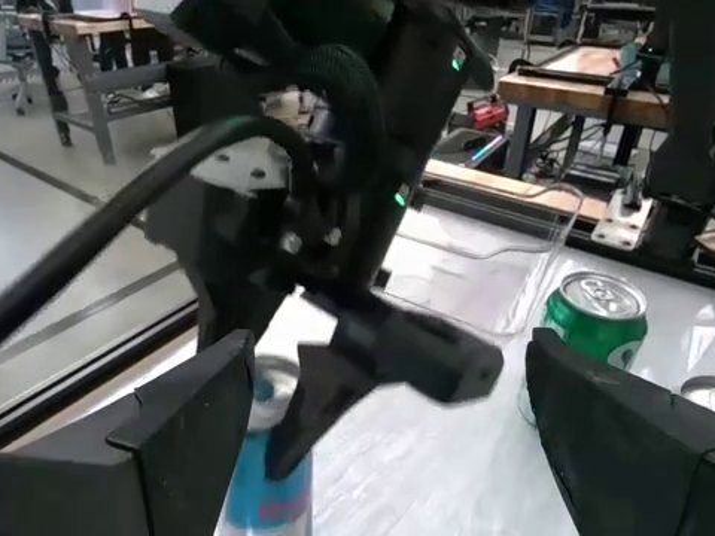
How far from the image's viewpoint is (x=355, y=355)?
0.175 m

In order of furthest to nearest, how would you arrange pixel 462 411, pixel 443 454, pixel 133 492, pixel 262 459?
pixel 462 411
pixel 443 454
pixel 262 459
pixel 133 492

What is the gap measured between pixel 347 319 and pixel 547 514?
9.80 inches

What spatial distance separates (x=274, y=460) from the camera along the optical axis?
20.6 centimetres

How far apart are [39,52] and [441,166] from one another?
12.768 feet

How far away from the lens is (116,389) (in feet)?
1.357

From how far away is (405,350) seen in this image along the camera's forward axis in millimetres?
165

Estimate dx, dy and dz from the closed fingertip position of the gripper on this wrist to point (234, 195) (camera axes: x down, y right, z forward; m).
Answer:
(-0.043, -0.047, 0.043)

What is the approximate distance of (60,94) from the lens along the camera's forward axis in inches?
143.65

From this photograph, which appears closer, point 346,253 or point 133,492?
point 133,492

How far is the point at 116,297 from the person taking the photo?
80.67 inches

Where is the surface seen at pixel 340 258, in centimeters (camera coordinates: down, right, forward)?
(-0.4, -0.6, 17.6)

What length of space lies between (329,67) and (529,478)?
0.321m

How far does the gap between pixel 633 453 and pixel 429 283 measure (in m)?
0.492

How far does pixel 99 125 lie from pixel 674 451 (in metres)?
3.872

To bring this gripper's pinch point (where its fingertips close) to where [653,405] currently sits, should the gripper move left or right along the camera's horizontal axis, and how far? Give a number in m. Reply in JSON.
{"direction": "right", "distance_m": 0.036}

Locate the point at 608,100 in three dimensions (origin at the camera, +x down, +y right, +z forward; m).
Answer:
(-0.528, 0.790, 1.529)

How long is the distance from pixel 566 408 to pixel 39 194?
3.525m

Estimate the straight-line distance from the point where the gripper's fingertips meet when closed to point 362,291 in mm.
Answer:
78

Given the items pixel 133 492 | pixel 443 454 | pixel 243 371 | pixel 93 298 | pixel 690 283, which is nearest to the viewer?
pixel 133 492

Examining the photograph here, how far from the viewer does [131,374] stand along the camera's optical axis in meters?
0.429

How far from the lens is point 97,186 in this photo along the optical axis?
10.024ft

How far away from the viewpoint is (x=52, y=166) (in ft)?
10.965

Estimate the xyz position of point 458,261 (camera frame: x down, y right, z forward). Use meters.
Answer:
(-0.008, 0.125, 0.606)

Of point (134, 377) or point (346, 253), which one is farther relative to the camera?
point (134, 377)

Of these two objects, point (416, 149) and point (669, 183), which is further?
point (669, 183)

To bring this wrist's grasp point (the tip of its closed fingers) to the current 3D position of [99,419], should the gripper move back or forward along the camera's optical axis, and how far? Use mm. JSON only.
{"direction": "back", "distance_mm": 44}
